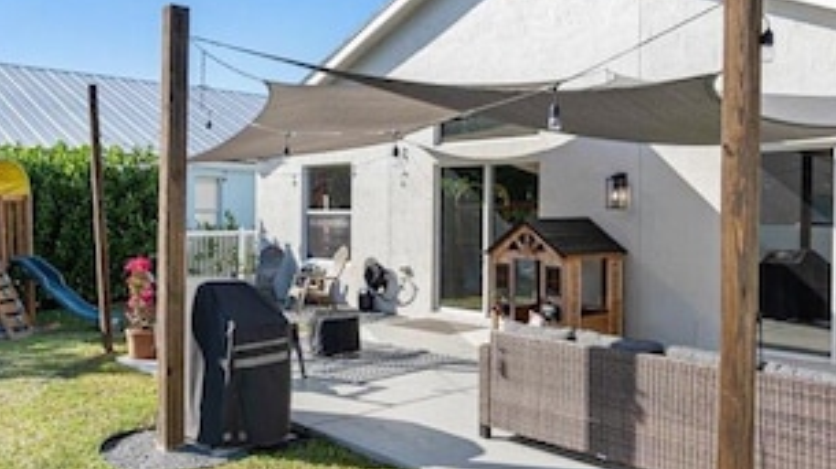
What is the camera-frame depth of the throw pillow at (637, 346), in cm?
504.5
